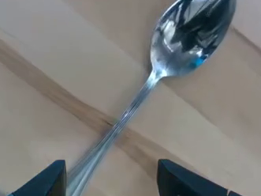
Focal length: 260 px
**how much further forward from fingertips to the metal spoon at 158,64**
~7.5 centimeters

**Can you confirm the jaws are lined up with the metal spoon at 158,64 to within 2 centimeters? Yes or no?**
no

